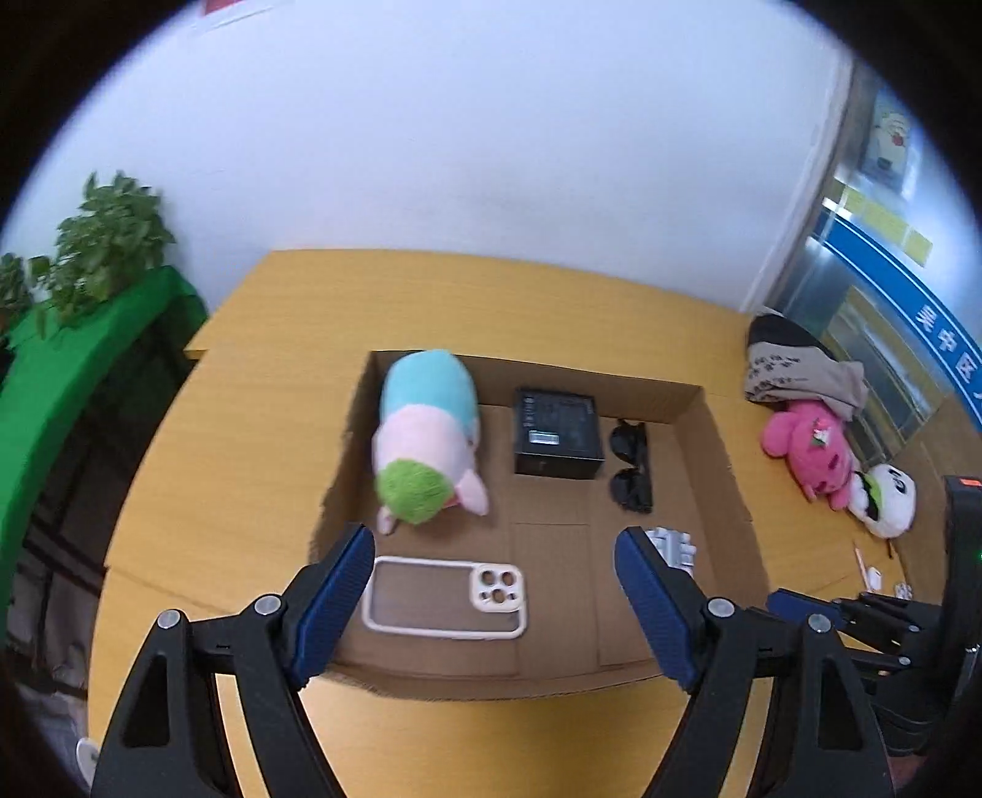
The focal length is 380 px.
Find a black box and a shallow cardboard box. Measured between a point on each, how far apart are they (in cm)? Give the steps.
Black box: at (557, 428), depth ≈ 42.7 cm
Shallow cardboard box: at (557, 530), depth ≈ 39.4 cm
Difference in the image plane ≈ 11.0 cm
Depth difference = 42.7 - 39.4 = 3.3 cm
Distance = √(difference in the image plane² + depth difference²) = √(11.0² + 3.3²) = 11.5 cm
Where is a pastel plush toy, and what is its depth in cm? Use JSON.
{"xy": [424, 441], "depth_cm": 32.3}
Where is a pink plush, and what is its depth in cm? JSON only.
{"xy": [806, 433], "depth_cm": 47.7}
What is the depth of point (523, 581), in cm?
35.2
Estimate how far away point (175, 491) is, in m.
0.350
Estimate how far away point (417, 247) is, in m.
0.806
